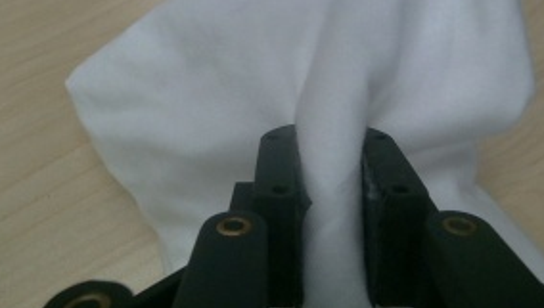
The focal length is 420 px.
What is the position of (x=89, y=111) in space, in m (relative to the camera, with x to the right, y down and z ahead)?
(-0.067, -0.016, 0.154)

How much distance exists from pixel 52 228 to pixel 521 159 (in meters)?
0.186

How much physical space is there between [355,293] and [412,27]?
7.1 cm

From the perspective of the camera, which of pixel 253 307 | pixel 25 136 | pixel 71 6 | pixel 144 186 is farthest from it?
pixel 71 6

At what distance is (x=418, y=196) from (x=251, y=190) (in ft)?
0.108

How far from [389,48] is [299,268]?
0.061 meters

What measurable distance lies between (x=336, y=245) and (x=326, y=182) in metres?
0.013

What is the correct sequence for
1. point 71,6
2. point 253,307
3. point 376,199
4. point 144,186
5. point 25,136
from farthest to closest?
point 71,6
point 25,136
point 144,186
point 376,199
point 253,307

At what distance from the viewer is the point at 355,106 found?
0.095 m

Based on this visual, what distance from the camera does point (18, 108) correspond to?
0.181 m

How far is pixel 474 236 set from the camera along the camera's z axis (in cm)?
6.7

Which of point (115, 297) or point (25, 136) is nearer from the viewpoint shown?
point (115, 297)

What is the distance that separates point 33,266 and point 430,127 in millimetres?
144

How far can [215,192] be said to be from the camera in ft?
0.462

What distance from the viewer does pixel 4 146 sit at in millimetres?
173

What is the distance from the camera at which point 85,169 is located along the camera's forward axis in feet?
0.554

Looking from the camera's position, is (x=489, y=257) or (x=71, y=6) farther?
(x=71, y=6)

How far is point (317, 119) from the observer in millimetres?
95

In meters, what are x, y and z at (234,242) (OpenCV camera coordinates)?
(-0.006, 0.014, 0.068)

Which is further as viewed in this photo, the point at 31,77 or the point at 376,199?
the point at 31,77

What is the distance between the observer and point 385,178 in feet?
0.261

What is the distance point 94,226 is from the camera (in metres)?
0.159

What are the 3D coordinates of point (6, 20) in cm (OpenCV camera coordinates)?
(-12.9, -6.5, 20.1)
